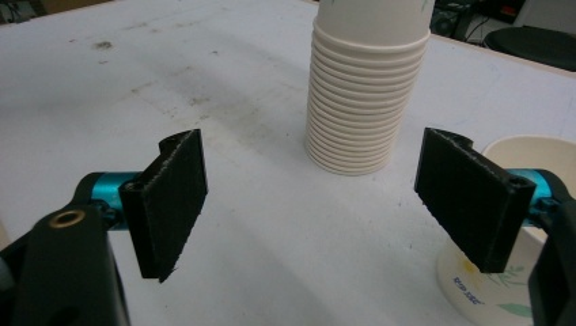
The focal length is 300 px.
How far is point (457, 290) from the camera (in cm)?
15.2
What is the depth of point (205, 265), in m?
0.176
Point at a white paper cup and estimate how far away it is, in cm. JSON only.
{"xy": [368, 23], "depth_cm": 15.5}
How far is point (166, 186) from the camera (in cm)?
8.0
